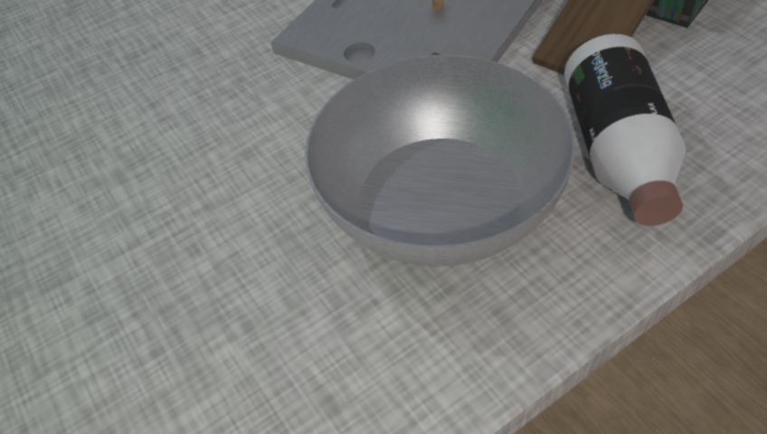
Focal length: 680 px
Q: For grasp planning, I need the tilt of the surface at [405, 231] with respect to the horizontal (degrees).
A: About 0 deg.
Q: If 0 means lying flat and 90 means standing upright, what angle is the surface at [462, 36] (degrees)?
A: About 0 deg.
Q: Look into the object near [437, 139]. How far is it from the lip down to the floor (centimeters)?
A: About 5.5 cm.
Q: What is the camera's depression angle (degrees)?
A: About 51 deg.
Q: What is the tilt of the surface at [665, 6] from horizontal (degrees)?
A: About 90 deg.
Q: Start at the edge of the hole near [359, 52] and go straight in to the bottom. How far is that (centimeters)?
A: About 0.6 cm.
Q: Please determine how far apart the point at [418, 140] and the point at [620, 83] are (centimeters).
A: About 15.1 cm.
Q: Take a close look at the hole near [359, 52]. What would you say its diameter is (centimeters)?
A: About 2.8 cm.
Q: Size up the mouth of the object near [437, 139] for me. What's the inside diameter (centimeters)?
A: About 17.2 cm.
